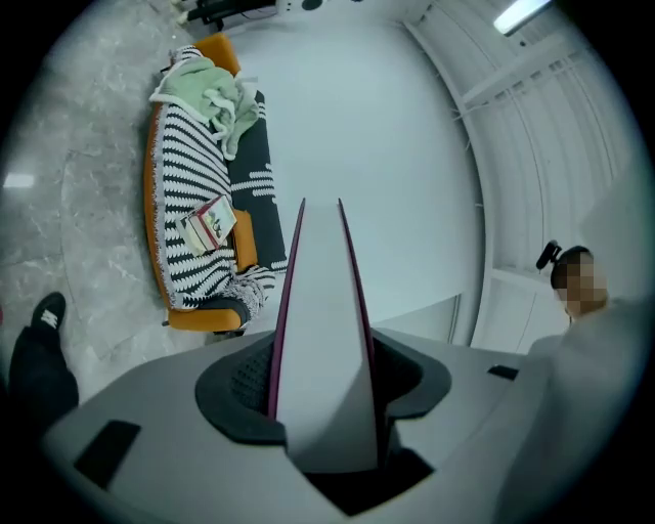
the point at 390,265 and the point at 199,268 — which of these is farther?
the point at 390,265

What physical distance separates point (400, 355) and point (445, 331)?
239.4 cm

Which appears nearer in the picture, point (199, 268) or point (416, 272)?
point (199, 268)

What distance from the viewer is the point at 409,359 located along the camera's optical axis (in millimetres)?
63

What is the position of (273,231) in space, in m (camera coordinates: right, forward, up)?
(-0.364, 1.062, 0.182)

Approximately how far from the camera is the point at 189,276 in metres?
0.496

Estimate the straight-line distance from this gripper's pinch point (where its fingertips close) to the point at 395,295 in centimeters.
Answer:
139.0

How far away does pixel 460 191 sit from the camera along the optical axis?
1.222 m

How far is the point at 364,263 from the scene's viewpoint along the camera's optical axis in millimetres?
1233

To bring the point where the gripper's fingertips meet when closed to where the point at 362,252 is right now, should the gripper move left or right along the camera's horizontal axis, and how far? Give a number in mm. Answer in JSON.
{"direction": "right", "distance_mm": 297}

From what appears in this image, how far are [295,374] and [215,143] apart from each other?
46.64 inches

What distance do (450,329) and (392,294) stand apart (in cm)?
130.4

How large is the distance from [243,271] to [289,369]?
0.945 meters

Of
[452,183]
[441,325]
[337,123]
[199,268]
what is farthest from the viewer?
[441,325]

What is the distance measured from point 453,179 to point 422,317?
4.998 ft

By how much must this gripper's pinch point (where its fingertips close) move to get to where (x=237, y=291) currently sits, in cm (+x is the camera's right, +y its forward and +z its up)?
(-38.8, 50.6, -9.6)

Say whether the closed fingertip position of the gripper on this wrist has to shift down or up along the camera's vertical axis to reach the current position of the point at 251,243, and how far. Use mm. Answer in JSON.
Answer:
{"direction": "up", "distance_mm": 146}

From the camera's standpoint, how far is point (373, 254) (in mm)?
1231

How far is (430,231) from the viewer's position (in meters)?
1.260

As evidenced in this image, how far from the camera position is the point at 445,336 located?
1.641m

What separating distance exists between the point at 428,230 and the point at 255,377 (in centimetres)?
157.5

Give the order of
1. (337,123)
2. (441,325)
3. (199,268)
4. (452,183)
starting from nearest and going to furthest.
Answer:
(199,268) → (337,123) → (452,183) → (441,325)

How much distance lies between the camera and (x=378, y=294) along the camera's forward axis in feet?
4.225

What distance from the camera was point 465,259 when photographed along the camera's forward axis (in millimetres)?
1339

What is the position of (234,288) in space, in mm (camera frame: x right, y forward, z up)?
(-398, 621, -137)

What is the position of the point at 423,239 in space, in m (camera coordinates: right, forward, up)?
(0.895, 1.263, 0.157)

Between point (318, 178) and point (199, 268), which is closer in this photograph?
point (199, 268)
